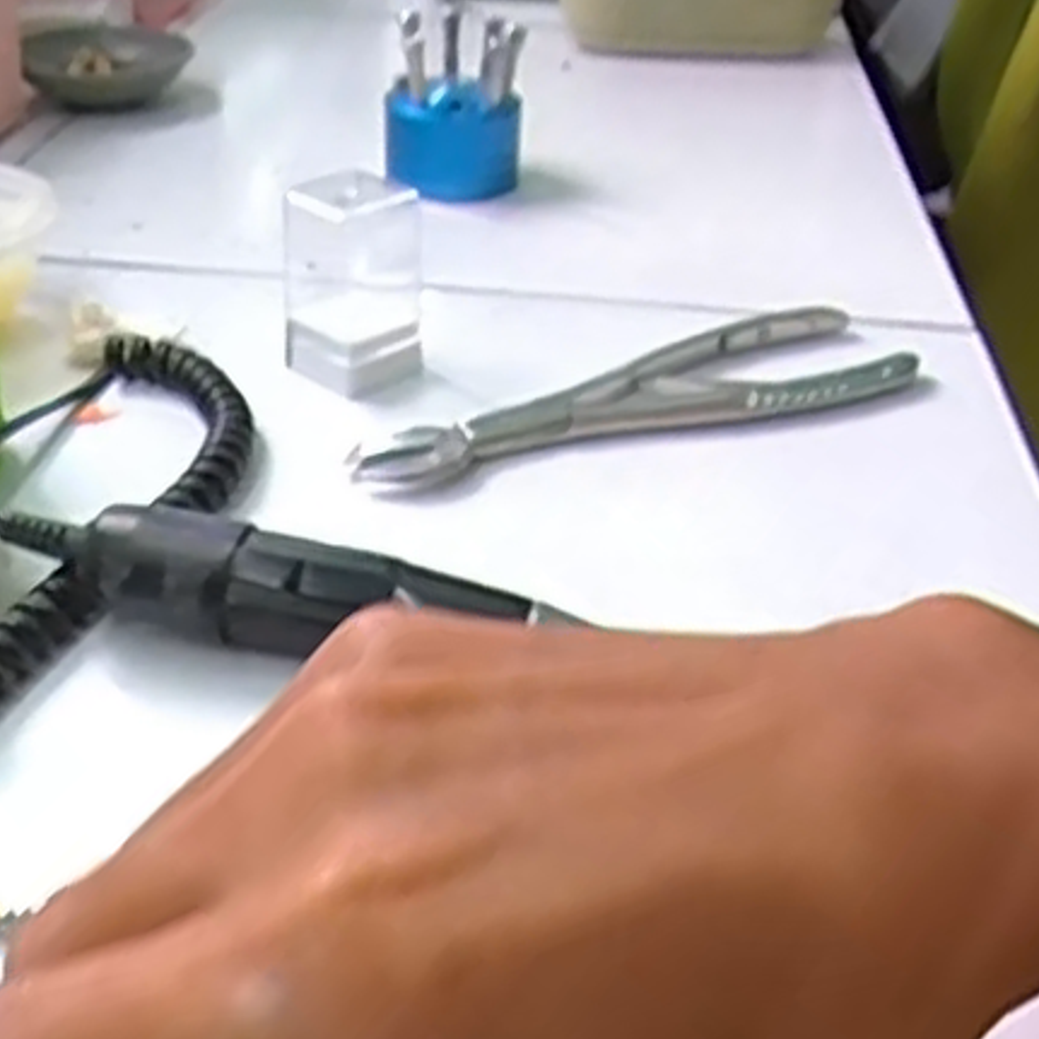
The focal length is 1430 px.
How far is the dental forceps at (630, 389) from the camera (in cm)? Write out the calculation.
Opposite edges: (350, 468), (917, 356)
Physical size: about 18.3 cm
Size in the image = sqrt((917 - 350)^2 + (468 - 356)^2) = 578 px
Distance = focal length * physical size / size in the image = 1430 * 18.3 / 578 = 45.3 cm
